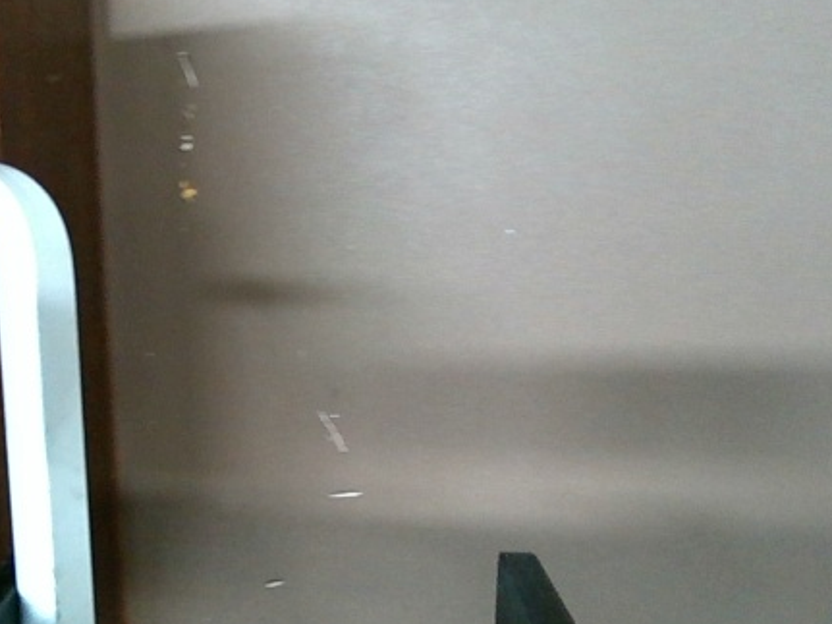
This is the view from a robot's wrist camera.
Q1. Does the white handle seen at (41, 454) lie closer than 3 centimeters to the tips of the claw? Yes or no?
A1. no

